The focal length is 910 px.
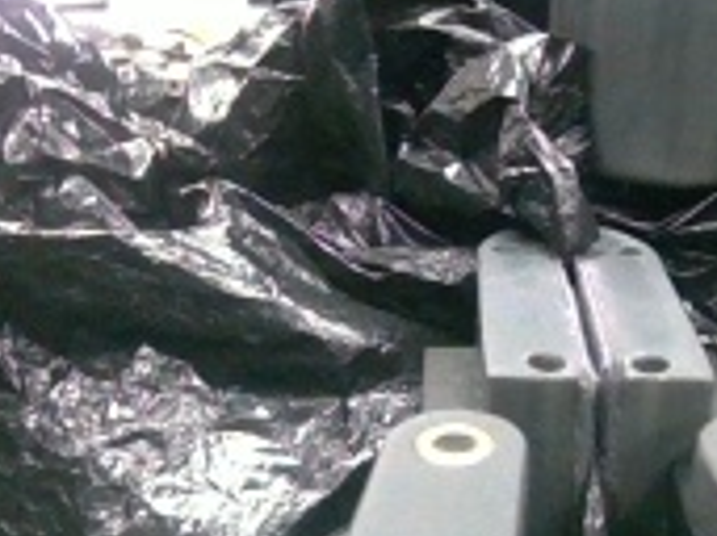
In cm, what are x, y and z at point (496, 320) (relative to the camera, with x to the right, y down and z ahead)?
(1.3, 0.5, 8.5)

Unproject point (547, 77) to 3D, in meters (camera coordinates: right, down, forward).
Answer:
(0.022, -0.022, 0.103)

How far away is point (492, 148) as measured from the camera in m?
0.107

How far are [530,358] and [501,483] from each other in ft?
0.061

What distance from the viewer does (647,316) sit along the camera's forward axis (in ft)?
0.276

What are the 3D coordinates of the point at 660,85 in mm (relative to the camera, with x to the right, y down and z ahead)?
(30, -18, 88)

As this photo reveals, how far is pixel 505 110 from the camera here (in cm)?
10.5

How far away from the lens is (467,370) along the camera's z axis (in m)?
0.089

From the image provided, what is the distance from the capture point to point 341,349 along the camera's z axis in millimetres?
99

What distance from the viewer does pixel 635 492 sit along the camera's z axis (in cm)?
7.6

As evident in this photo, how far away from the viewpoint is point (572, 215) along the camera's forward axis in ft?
0.315

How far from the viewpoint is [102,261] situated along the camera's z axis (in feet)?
0.346

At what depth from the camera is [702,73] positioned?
0.087m
